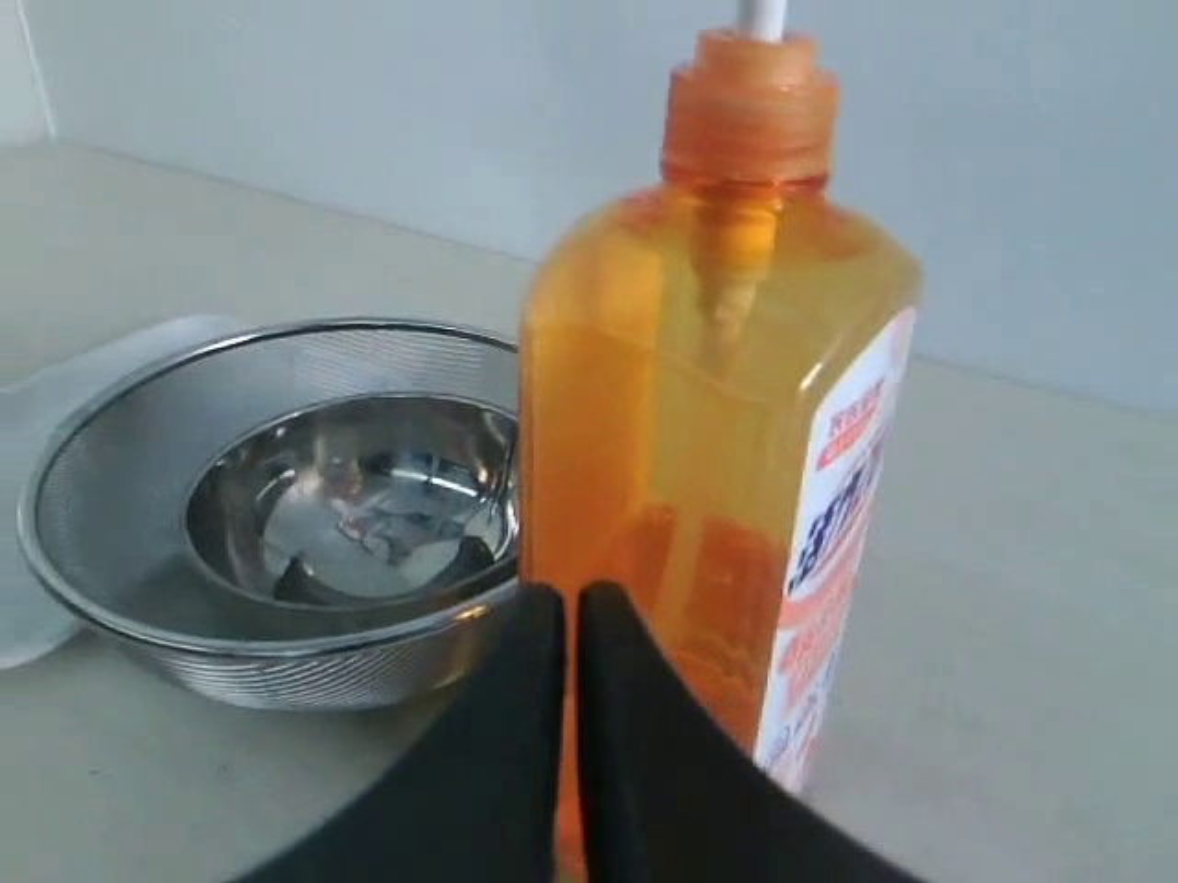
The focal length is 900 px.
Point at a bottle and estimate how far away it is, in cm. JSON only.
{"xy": [720, 424], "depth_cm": 19.4}
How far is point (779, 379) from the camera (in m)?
0.19
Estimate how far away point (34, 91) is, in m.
0.93
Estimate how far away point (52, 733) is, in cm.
33.1
